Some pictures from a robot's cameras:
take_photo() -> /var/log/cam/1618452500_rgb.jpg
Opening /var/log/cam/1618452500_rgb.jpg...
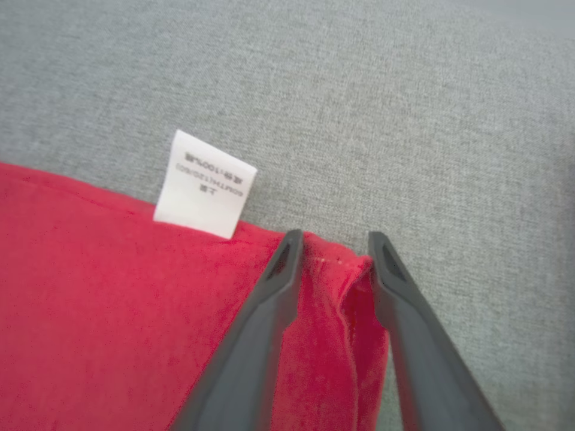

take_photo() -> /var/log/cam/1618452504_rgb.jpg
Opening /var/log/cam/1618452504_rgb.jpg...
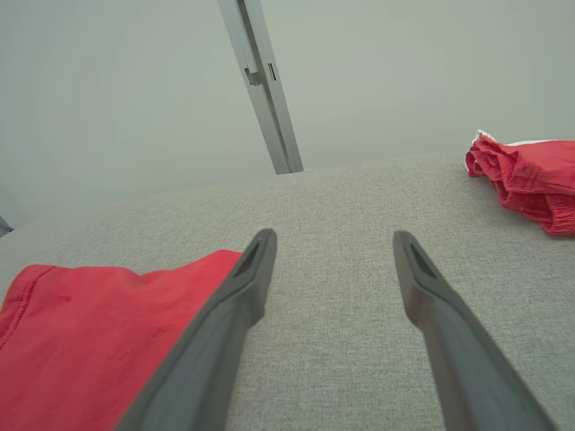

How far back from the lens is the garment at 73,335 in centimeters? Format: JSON {"result_cm": 21.7}
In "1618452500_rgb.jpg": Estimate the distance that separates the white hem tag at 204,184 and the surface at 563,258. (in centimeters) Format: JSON {"result_cm": 14.1}
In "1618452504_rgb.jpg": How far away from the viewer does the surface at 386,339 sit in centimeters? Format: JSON {"result_cm": 18.8}
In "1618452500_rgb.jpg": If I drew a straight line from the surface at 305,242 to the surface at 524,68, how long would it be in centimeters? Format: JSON {"result_cm": 15.3}
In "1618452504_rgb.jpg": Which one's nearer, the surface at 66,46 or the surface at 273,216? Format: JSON {"result": "surface at 273,216"}
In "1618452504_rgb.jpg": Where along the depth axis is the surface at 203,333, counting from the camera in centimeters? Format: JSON {"result_cm": 7.0}
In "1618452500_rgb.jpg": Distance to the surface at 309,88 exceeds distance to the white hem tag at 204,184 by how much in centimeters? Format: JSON {"result_cm": 3.9}
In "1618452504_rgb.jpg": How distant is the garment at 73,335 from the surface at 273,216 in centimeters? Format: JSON {"result_cm": 20.2}
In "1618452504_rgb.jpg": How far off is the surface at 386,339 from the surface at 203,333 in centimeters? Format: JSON {"result_cm": 15.4}
